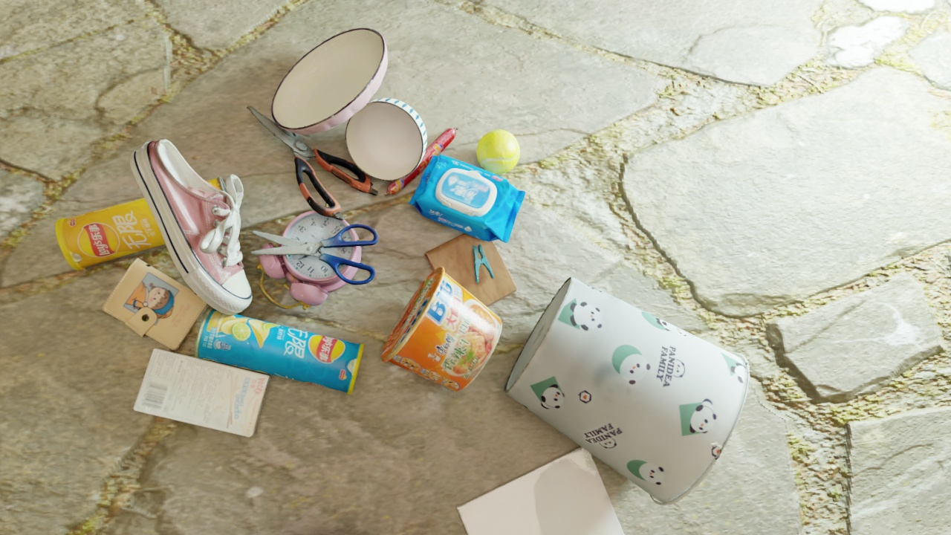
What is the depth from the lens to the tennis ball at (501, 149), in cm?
102.1
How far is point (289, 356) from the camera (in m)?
0.882
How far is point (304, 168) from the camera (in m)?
0.961
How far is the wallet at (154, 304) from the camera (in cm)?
92.4
